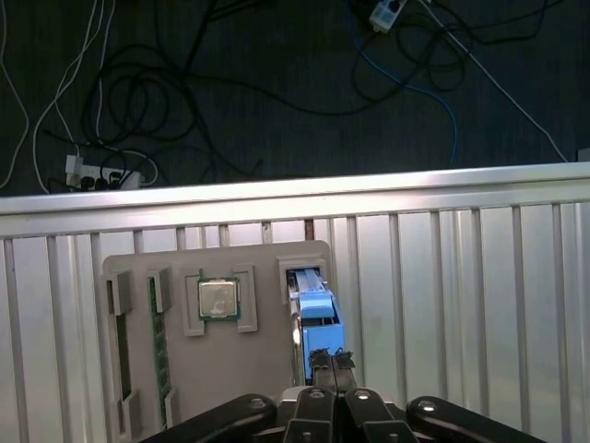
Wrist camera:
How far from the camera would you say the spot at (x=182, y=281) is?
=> 32.0 centimeters
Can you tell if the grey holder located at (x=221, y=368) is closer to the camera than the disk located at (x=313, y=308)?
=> No
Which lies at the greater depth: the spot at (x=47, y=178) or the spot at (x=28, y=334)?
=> The spot at (x=47, y=178)
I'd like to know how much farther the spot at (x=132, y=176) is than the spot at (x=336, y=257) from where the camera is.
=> 80.6 centimeters
